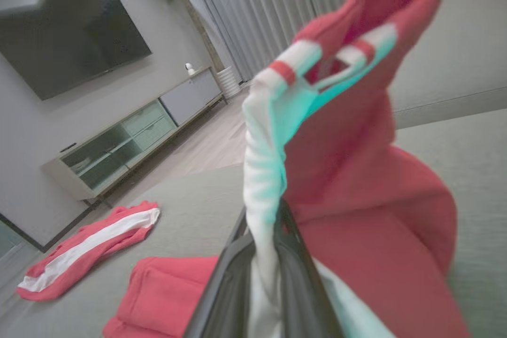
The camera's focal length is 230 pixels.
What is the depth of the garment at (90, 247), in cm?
36.2
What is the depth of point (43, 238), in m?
1.689
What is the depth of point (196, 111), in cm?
255.3
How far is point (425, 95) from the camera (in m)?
0.399
